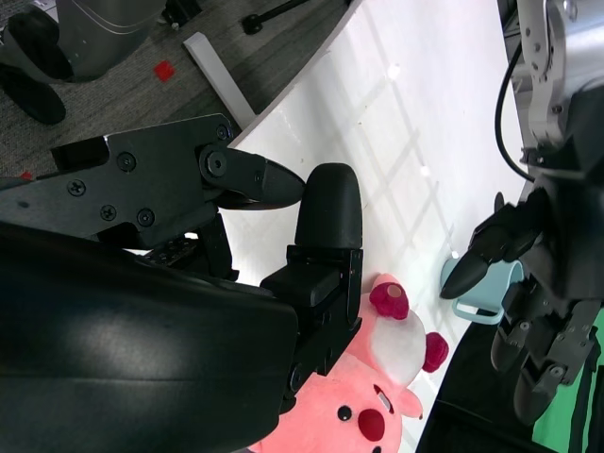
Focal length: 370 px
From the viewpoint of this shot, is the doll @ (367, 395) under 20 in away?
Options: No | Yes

Yes

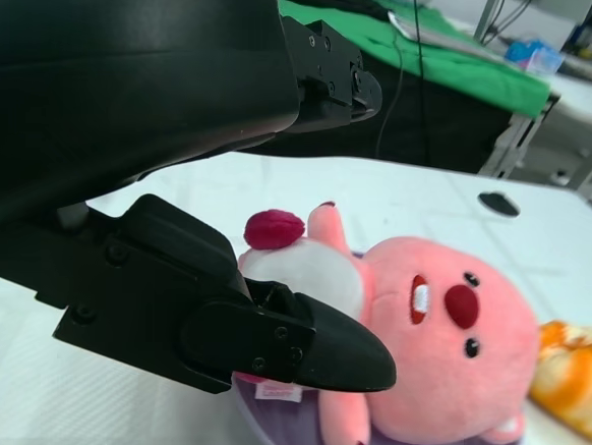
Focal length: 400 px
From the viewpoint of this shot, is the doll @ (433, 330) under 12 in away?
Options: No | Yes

Yes

